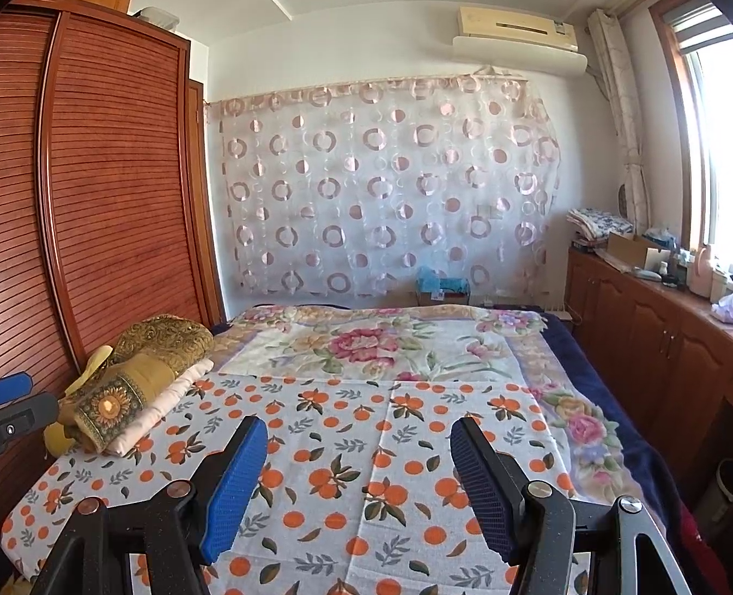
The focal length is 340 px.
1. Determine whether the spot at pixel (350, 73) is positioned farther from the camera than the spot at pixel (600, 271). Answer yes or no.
yes
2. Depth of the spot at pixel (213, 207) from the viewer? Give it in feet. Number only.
7.3
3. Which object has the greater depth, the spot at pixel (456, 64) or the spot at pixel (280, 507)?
spot at pixel (456, 64)
